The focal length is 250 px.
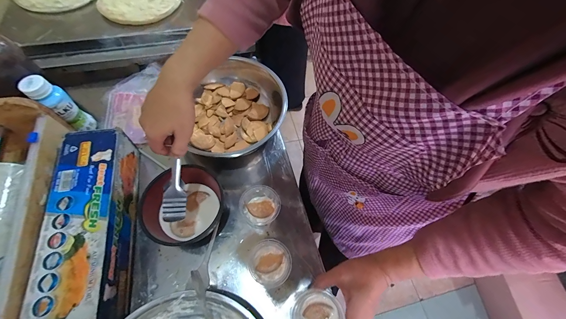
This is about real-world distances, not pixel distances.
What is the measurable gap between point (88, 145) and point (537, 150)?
58.7 centimetres

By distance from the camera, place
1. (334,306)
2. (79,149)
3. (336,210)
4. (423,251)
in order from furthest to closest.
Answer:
(336,210) → (79,149) → (334,306) → (423,251)

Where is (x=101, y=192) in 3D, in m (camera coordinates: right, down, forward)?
(-0.301, 0.054, 0.408)

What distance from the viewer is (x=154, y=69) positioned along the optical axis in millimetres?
645

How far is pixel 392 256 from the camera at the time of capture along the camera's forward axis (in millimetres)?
342

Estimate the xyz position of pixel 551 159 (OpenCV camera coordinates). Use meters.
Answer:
(0.157, 0.000, 0.144)

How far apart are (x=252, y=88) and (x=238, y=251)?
39.1cm

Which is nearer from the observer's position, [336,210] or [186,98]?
[186,98]

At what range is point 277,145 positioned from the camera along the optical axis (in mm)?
572

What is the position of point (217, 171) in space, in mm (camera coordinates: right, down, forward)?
(-143, 26, 539)

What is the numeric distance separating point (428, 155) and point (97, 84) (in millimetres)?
782

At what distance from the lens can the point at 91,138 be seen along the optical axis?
1.490 ft

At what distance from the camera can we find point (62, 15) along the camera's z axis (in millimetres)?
667

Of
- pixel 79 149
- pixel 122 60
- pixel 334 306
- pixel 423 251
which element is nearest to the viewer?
pixel 423 251

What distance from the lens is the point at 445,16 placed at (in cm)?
14.0

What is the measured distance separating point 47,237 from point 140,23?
0.542 metres

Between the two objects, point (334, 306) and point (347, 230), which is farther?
point (347, 230)

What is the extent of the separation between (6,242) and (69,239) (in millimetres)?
84

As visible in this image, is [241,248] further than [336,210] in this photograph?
No

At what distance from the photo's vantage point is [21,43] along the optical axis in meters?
0.591

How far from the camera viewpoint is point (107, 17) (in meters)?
0.642

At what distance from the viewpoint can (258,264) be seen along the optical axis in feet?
1.434

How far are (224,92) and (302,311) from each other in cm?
49.4
